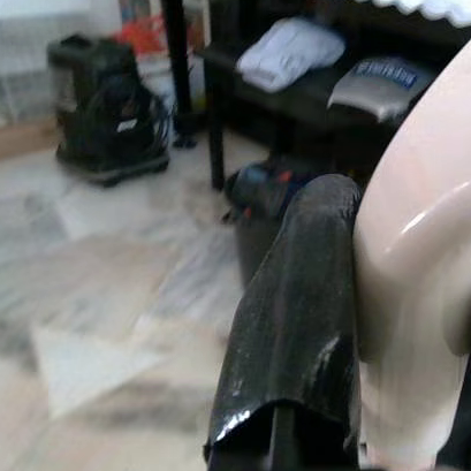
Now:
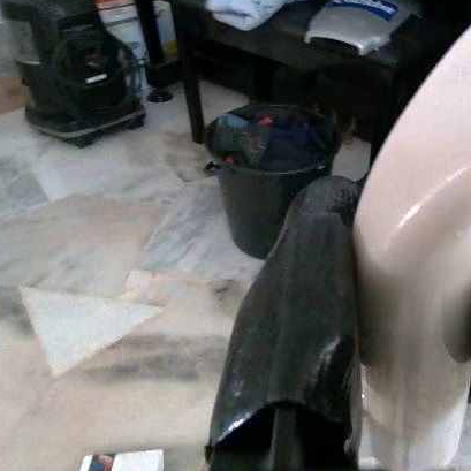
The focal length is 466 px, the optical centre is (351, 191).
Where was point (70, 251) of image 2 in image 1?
[84, 291]
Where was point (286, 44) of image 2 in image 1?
[309, 106]
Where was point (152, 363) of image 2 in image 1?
[153, 412]
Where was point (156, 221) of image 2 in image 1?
[169, 266]
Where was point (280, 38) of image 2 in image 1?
[304, 100]
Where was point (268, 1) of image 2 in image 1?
[295, 65]
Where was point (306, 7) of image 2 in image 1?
[331, 73]
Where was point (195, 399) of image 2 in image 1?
[192, 451]
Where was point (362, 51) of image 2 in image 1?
[380, 117]
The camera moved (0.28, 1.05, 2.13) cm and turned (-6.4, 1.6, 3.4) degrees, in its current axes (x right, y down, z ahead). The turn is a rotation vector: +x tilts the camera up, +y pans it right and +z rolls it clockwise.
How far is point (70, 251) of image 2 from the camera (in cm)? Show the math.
In image 1: (84, 291)
Lens distortion: small
With the camera's turn undone = (84, 291) rotated by (6.4, -1.6, -3.4) degrees = (77, 255)
Shift in x = 77 - 70 = 7 px, too small to triangulate
Estimated depth ~ 104.6 cm
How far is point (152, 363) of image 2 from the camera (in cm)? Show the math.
In image 1: (153, 412)
Lens distortion: small
With the camera's turn undone = (153, 412) rotated by (6.4, -1.6, -3.4) degrees = (159, 364)
Shift in x = 159 - 152 = 7 px, too small to triangulate
Estimated depth ~ 86.1 cm
